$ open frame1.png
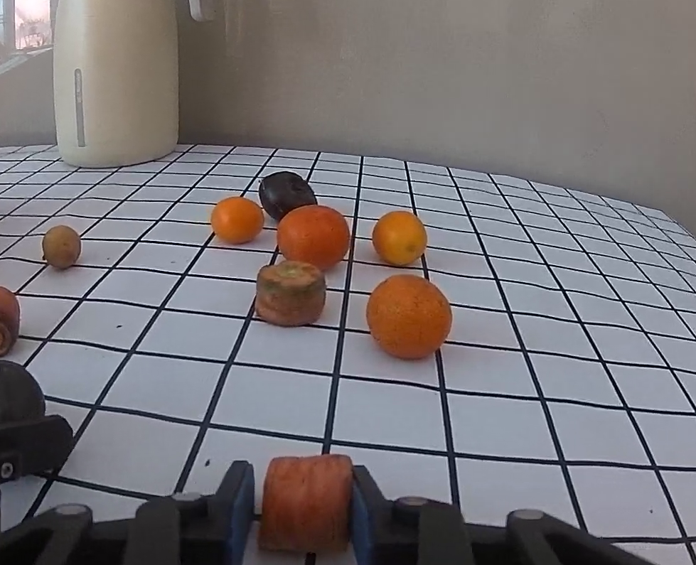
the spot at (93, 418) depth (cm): 18.6
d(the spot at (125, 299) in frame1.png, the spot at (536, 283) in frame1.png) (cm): 25.4
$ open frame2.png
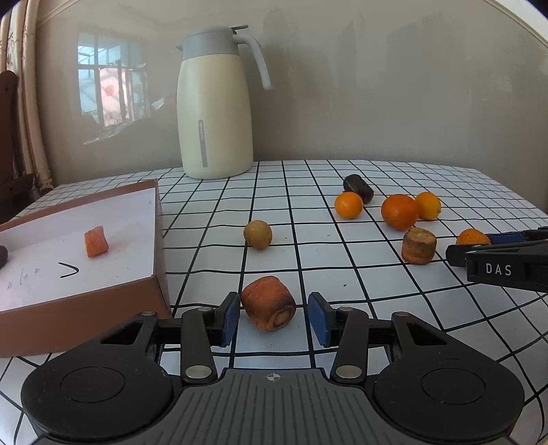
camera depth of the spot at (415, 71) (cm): 42.8
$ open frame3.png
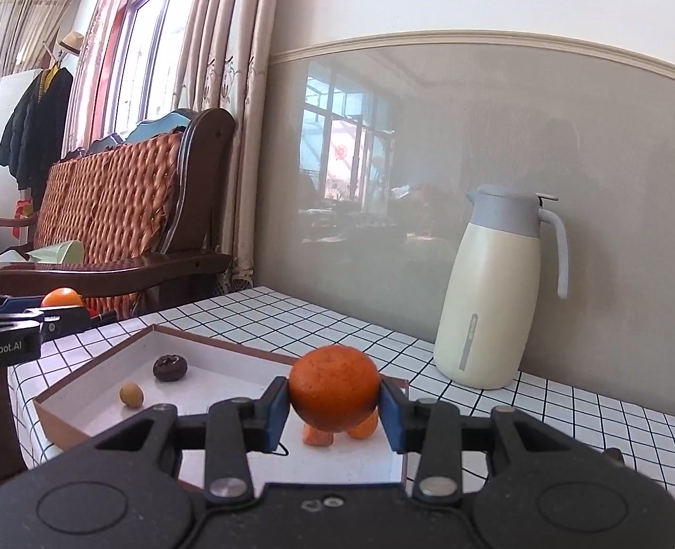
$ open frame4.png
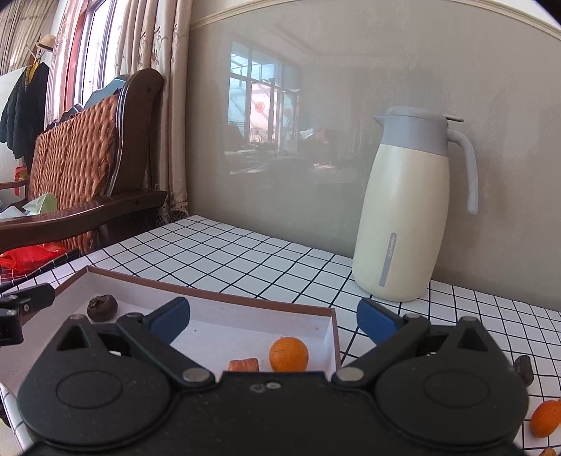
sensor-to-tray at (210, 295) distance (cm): 27.9
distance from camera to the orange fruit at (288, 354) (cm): 21.8
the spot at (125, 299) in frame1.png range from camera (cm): 26.9
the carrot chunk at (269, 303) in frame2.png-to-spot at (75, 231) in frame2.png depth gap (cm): 12.7
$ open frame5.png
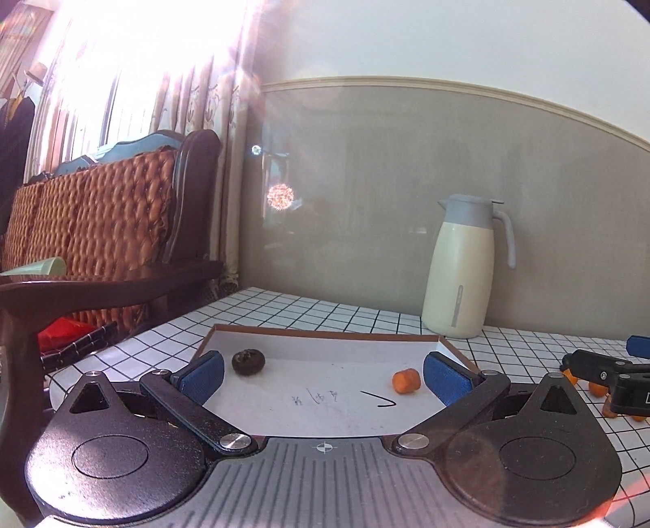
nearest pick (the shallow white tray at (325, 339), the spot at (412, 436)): spot at (412, 436)
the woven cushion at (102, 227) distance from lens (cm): 67.7
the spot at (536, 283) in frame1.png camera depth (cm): 33.9
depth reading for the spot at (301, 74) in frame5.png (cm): 68.7
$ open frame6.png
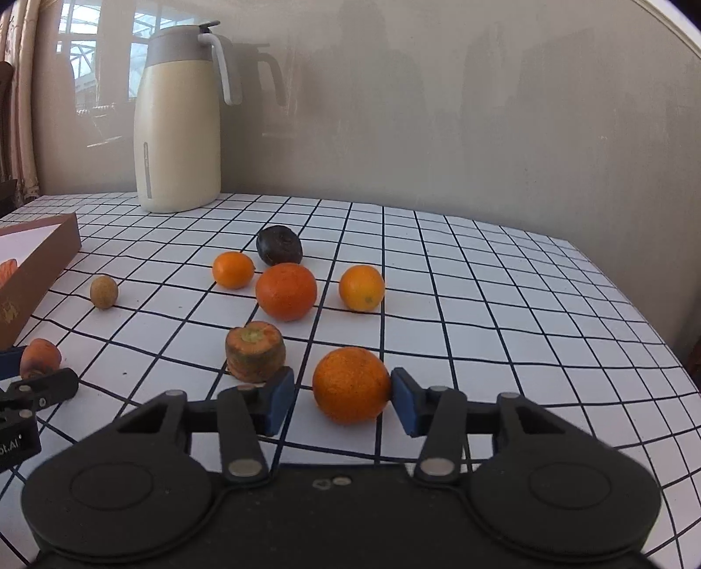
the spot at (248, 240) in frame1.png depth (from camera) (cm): 34.1
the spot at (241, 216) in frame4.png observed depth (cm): 63.2
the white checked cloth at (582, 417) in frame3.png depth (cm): 37.7
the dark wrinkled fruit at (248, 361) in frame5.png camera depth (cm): 35.6
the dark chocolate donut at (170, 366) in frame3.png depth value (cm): 37.6
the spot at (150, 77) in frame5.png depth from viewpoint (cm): 97.0
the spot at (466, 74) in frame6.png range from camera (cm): 37.7
